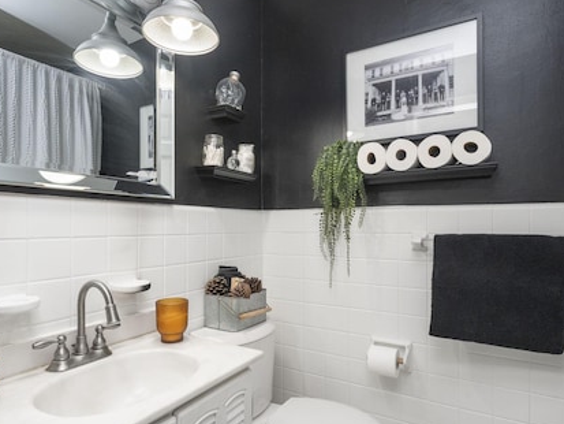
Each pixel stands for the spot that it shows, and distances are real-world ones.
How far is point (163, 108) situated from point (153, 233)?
484mm

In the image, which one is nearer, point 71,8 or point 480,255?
point 71,8

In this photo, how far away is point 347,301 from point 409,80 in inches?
40.6

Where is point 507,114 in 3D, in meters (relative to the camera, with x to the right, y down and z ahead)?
(0.86, -0.37, 1.47)

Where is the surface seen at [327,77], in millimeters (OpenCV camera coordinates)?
(216, -661, 1854)

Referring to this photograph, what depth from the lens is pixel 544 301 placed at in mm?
1284

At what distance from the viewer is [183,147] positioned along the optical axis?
1534 millimetres

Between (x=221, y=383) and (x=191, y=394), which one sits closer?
(x=191, y=394)

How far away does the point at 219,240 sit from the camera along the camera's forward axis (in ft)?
5.53

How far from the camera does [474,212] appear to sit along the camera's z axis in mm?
1499

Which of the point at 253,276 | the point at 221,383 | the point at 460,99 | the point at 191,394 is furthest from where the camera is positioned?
the point at 253,276

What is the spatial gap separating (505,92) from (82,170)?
1.57m

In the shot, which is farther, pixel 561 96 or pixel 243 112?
pixel 243 112

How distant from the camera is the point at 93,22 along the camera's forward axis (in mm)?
1191

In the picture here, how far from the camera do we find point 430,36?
162cm

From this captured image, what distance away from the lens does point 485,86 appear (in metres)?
1.51

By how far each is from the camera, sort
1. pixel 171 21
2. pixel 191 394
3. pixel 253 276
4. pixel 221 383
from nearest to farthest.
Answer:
pixel 191 394, pixel 221 383, pixel 171 21, pixel 253 276

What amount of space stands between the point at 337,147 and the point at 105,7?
41.3 inches

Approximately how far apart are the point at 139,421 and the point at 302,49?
5.89 feet

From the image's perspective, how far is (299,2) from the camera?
76.9 inches

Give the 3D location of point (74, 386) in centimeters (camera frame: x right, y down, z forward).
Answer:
(-58, 48, 96)

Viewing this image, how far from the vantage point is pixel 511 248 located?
53.4 inches

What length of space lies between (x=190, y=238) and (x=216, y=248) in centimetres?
17
